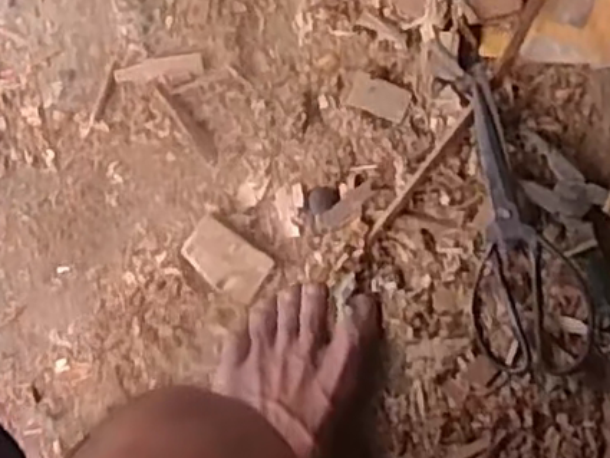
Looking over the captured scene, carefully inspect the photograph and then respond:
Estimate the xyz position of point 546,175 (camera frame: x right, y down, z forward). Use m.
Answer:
(0.163, -0.036, 0.624)

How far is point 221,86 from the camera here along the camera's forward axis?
644 millimetres

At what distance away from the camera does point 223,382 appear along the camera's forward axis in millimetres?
651

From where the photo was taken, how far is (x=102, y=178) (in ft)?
2.16

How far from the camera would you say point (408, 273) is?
65.3 cm

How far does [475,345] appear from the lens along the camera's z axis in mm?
646

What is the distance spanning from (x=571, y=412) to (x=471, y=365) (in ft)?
0.25

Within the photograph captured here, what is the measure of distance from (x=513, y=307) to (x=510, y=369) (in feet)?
0.14

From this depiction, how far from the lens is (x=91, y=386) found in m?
0.66

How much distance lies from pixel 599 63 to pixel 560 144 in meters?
0.06

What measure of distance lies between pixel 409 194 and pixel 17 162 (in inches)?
10.76

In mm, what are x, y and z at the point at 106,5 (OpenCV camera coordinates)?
(-135, -153, 642)

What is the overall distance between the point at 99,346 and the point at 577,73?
379 millimetres

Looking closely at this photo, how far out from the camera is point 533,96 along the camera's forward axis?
0.62m

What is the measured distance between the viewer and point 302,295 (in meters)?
0.65

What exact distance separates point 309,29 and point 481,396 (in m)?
0.28

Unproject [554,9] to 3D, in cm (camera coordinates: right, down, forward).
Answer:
(16.7, -14.7, 61.5)

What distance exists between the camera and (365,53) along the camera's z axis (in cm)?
63.5
